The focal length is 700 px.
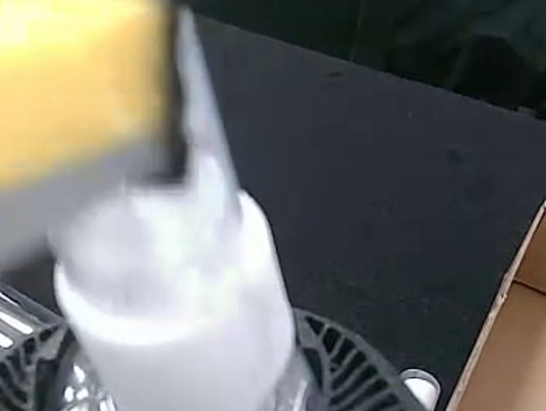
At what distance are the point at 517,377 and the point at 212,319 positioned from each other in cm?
25.5

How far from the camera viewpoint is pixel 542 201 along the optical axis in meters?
0.385

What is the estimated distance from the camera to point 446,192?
0.383 m

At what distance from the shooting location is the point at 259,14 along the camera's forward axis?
79.6 cm

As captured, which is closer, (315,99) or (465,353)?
(465,353)

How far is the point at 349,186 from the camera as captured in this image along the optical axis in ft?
1.245

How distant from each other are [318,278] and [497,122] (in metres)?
0.164

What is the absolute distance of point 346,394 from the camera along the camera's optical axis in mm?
106

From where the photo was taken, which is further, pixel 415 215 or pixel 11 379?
pixel 415 215

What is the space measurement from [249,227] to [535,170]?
1.120ft

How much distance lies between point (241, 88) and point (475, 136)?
13.8cm

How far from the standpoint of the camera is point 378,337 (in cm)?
31.6

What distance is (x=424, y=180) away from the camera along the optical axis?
1.274 ft

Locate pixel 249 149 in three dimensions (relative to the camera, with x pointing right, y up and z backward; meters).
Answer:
(-0.013, 0.032, -0.394)

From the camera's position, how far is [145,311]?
86 millimetres

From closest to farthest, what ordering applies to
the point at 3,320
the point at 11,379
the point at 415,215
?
the point at 11,379 → the point at 3,320 → the point at 415,215

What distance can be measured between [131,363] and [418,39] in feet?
2.566

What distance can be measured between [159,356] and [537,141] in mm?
373

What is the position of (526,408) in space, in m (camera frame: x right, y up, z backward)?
(0.103, -0.083, -0.301)

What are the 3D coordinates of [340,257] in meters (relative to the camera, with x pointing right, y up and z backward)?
(0.032, -0.025, -0.346)

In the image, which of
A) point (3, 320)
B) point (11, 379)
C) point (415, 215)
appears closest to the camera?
point (11, 379)

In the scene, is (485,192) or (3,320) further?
(485,192)

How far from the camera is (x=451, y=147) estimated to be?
0.408 meters
